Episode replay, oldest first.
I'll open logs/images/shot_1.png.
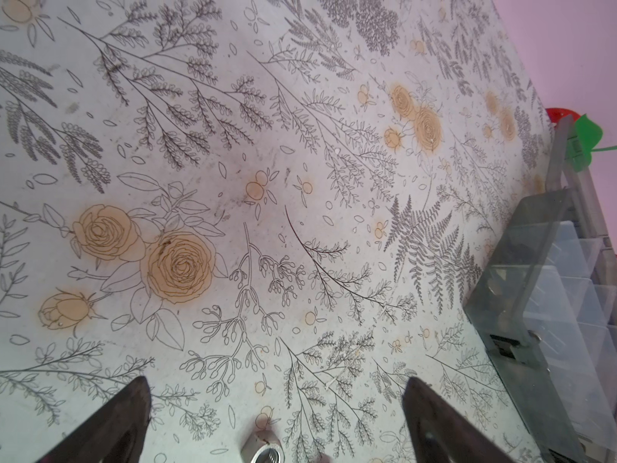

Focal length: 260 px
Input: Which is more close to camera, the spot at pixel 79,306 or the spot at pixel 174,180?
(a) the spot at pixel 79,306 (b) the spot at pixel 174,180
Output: a
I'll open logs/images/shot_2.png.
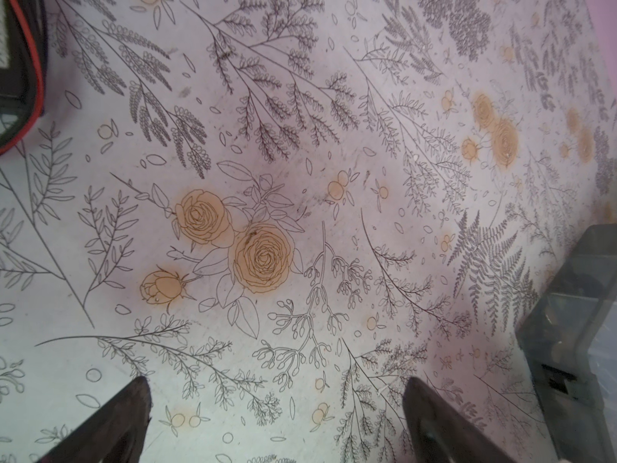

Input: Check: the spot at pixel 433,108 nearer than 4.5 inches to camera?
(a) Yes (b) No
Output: b
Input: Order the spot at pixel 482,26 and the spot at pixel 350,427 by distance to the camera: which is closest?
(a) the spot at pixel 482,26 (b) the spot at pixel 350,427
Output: b
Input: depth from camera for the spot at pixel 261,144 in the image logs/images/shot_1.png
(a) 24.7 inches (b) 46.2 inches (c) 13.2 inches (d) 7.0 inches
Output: d
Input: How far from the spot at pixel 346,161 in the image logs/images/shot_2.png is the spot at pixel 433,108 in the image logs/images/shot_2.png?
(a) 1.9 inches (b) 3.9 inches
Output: b
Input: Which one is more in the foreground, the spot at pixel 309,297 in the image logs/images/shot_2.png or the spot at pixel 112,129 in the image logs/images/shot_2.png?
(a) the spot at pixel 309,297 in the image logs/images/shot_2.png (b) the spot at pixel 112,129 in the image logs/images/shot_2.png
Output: b
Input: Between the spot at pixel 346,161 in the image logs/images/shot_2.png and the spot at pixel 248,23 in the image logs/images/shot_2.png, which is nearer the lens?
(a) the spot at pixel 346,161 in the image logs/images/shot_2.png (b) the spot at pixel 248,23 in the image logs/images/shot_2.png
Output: b
